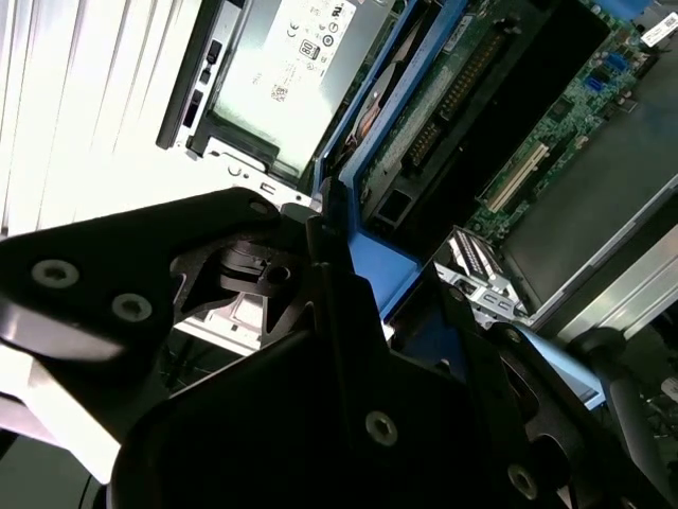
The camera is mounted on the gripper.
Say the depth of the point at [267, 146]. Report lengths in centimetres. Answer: Around 30.2 cm
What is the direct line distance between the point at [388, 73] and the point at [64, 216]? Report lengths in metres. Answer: Around 0.494 m
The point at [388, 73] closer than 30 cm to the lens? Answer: Yes
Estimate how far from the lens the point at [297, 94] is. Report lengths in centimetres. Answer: Around 28.3 cm
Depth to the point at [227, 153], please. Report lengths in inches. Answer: Around 11.5 in
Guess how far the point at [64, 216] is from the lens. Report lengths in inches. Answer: Around 20.5 in
